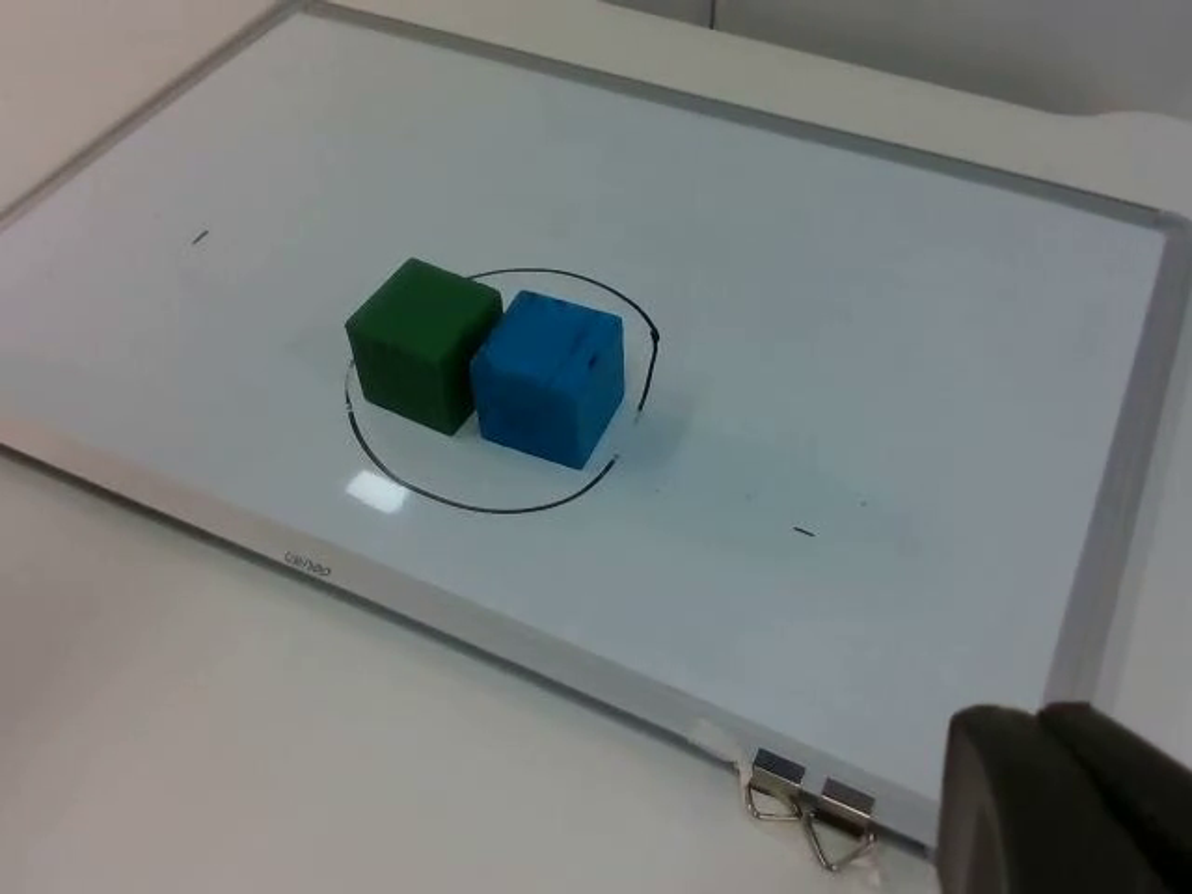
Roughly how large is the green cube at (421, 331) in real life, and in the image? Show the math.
Real span ≈ 6.6 cm
Edges: (393, 410), (445, 270)
Span in pixels = √((445 - 393)² + (410 - 270)²) = 149 px
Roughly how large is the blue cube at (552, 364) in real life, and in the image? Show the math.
Real span ≈ 6.5 cm
Edges: (525, 450), (571, 305)
Span in pixels = √((571 - 525)² + (450 - 305)²) = 152 px
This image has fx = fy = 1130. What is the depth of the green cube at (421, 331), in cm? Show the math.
Depth = focal length · real span / span in pixels = 1130 · 6.6 / 149 = 50.1 cm
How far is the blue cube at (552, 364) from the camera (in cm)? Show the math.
Depth = focal length · real span / span in pixels = 1130 · 6.5 / 152 = 48.3 cm
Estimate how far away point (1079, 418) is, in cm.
50.9
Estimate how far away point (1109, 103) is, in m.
0.70
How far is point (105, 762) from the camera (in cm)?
41.4
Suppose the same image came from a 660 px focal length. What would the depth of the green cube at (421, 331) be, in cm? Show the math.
Depth = focal length · real span / span in pixels = 660 · 6.6 / 149 = 29.2 cm
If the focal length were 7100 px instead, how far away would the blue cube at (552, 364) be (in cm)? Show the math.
Depth = focal length · real span / span in pixels = 7100 · 6.5 / 152 = 303.6 cm
